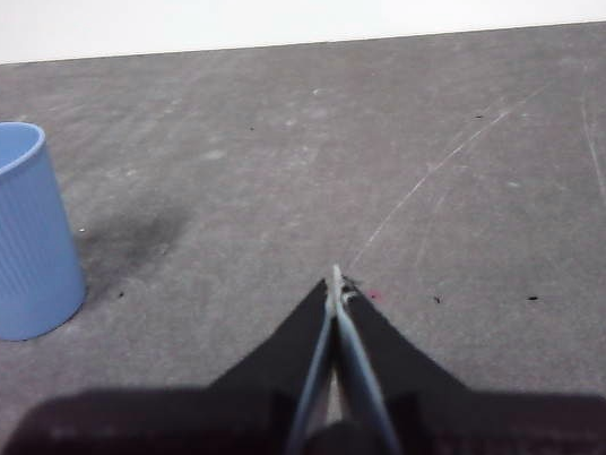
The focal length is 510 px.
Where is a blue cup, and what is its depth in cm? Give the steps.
Location: (24, 278)
Edge pixels: (24, 123), (24, 338)
Apparent size = 338 - 123 = 215 px
True size: about 12.2 cm
Distance = focal length * true size / apparent size = 510 * 12.2 / 215 = 28.9 cm
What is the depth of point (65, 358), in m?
0.282
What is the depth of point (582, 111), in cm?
47.1
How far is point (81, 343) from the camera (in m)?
0.290
